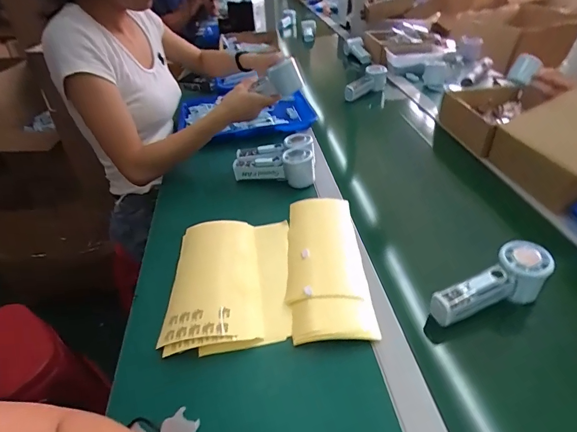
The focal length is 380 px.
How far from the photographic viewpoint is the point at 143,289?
527 mm

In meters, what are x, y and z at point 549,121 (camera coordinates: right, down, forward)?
(0.467, -0.170, 0.672)

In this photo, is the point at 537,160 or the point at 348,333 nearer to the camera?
the point at 348,333

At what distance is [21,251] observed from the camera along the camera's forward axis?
1249mm

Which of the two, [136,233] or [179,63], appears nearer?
[136,233]

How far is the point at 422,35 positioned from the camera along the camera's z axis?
1.336 m

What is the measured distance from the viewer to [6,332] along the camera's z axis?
812mm

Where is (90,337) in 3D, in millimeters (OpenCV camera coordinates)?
(-747, 461, 1418)

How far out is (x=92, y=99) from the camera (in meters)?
0.704

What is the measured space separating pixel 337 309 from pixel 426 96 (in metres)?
0.886

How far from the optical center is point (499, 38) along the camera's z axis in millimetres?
1572

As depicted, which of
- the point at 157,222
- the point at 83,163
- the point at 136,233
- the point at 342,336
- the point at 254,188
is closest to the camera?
the point at 342,336

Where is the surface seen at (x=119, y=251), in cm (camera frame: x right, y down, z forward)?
(-55.5, 11.6, 123.5)

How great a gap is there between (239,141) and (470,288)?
0.566 meters

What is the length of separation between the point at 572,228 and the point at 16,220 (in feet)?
4.646

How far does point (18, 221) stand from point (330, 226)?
3.564 feet

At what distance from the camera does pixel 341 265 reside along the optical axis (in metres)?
0.523

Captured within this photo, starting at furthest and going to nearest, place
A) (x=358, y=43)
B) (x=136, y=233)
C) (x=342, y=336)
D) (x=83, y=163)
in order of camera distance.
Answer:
1. (x=358, y=43)
2. (x=83, y=163)
3. (x=136, y=233)
4. (x=342, y=336)

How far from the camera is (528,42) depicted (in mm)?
1546

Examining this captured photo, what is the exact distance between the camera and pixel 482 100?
0.867 m

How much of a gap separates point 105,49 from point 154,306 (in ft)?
1.505

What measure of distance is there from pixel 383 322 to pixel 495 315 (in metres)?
0.149

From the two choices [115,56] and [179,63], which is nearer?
[115,56]
